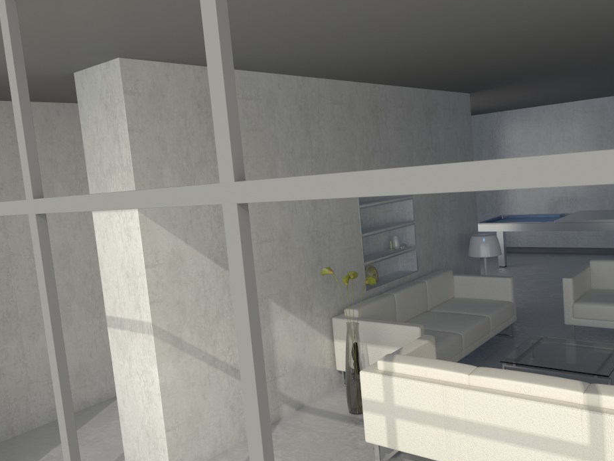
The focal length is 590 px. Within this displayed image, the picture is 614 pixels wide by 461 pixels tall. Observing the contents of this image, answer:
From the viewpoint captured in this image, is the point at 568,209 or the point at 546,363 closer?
the point at 546,363

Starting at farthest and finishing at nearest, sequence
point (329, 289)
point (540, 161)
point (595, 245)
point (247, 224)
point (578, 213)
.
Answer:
point (595, 245) → point (578, 213) → point (329, 289) → point (247, 224) → point (540, 161)

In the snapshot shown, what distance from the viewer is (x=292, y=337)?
4.41 meters

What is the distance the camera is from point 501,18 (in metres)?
3.17

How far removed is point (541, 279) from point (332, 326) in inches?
176

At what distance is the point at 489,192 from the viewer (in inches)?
416

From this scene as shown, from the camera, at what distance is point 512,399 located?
2.86m

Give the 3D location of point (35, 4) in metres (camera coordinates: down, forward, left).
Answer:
(-0.86, 2.27, 1.04)

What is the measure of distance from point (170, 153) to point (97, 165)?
46cm

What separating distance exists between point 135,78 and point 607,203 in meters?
8.31

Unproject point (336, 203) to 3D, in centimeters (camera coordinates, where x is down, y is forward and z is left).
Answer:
(-22, 485, -25)

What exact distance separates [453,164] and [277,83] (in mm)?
3482

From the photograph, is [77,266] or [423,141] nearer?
[77,266]

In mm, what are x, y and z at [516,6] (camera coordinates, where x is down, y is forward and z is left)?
(-1123, 2944, -1052)

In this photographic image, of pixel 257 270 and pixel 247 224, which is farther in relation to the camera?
pixel 257 270

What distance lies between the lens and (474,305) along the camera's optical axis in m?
5.50

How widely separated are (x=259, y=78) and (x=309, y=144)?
678mm

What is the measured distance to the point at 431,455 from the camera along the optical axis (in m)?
3.20

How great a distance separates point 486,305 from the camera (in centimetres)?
549

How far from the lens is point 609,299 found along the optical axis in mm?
5273

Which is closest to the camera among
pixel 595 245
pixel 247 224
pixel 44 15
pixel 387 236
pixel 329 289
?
pixel 247 224

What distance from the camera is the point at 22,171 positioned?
6.46ft

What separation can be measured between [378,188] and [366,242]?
4486 mm
